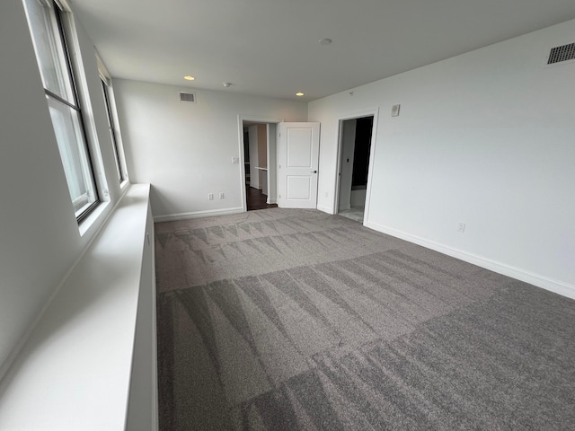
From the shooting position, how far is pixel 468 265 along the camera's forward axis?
2969mm

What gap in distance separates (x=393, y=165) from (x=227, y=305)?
10.9 feet

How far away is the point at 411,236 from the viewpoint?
3.71 meters

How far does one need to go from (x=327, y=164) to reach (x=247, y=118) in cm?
200

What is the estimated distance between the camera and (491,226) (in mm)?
2812

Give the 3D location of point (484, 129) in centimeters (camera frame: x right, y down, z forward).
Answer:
(231, -101, 276)

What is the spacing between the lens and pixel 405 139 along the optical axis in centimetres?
363

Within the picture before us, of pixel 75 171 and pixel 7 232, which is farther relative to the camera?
pixel 75 171

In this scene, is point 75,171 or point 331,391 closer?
point 331,391

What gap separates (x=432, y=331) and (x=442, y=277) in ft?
3.40

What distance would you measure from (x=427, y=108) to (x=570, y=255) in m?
2.28

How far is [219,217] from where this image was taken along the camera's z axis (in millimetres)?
4980

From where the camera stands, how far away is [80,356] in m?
0.80

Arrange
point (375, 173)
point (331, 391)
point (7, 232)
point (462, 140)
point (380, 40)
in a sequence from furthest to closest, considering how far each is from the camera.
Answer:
point (375, 173) → point (462, 140) → point (380, 40) → point (331, 391) → point (7, 232)

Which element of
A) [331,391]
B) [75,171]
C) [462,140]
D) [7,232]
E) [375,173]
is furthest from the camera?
[375,173]

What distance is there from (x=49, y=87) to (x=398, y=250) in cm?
398

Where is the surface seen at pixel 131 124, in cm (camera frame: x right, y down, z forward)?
(-273, -159, 412)

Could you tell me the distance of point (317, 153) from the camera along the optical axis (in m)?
5.50

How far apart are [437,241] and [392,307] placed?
5.81ft

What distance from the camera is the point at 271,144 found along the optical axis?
593cm

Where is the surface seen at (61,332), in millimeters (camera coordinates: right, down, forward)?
(-863, 448, 899)

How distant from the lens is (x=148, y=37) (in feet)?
8.02

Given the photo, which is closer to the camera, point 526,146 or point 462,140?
point 526,146
